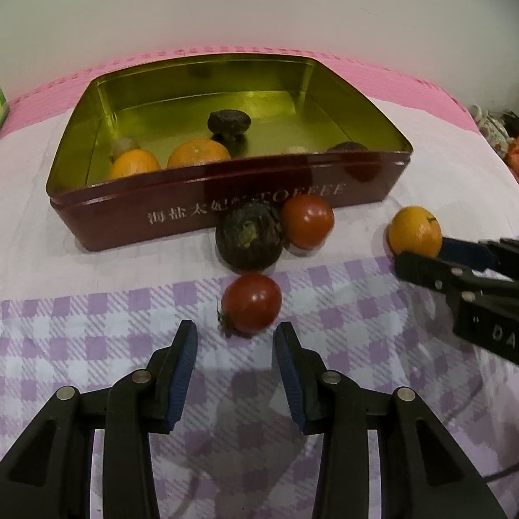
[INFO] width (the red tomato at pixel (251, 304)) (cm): 2.7
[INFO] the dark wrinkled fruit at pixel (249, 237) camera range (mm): 131
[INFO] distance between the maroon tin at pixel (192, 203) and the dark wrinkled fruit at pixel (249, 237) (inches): 1.4
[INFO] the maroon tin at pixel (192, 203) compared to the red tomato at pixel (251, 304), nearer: red tomato
